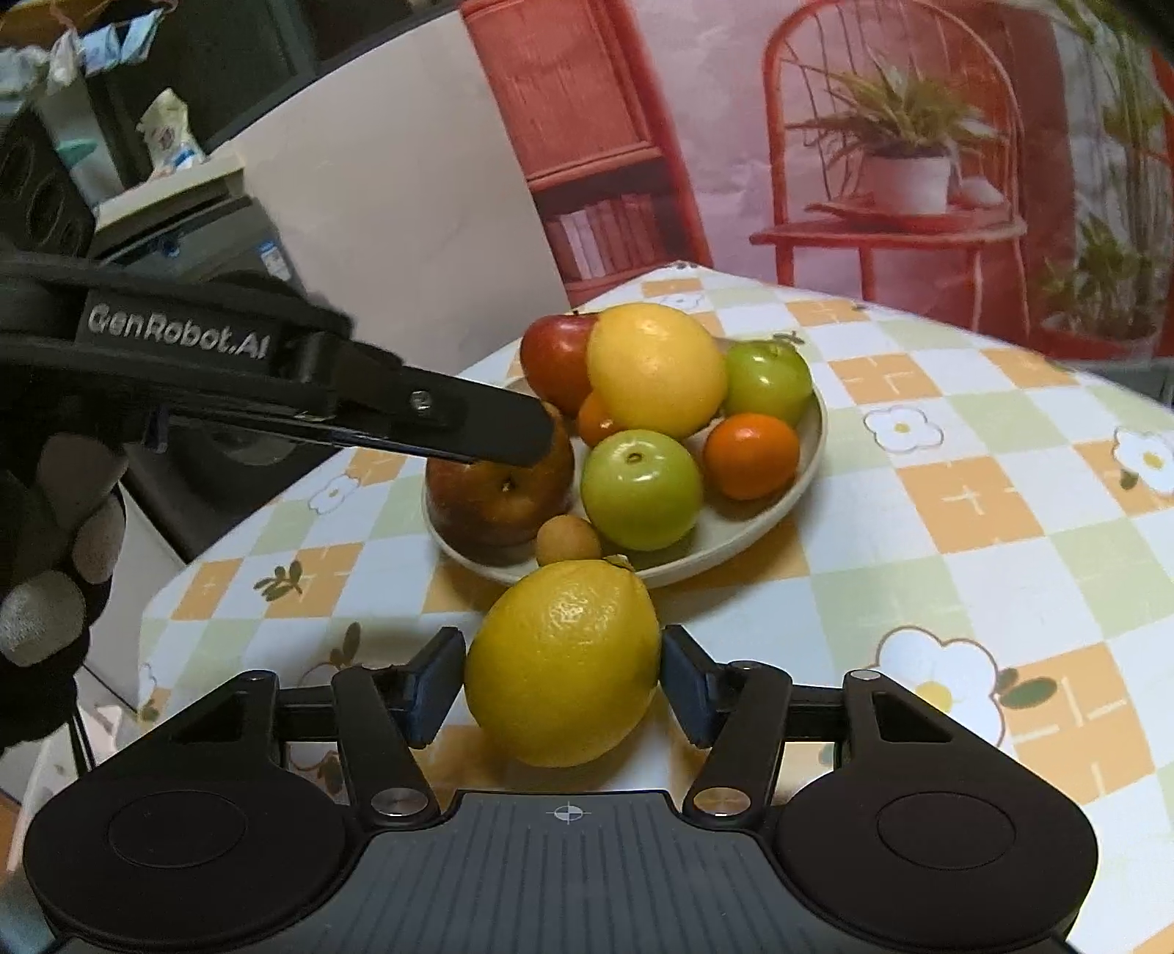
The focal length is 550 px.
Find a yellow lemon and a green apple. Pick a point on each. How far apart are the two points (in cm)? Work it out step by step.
Yellow lemon: pixel (564, 657), depth ≈ 12.0 cm
Green apple: pixel (642, 492), depth ≈ 19.7 cm
Gap across the image ≈ 4.9 cm
Depth gap = 19.7 − 12.0 = 7.7 cm
Straight-line distance = √(gap across the image² + depth gap²) = √(4.9² + 7.7²) = 9.1 cm
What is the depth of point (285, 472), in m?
0.980
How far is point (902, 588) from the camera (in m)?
0.172
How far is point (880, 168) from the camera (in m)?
0.533
